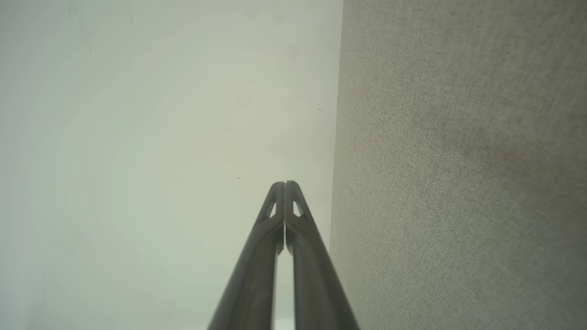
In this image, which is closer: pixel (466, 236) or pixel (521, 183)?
Pixel (521, 183)
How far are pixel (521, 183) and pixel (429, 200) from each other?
6.7 cm
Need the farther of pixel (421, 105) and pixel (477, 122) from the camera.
Pixel (421, 105)
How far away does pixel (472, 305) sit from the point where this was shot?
13.9 cm
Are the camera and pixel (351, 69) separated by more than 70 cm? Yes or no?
No
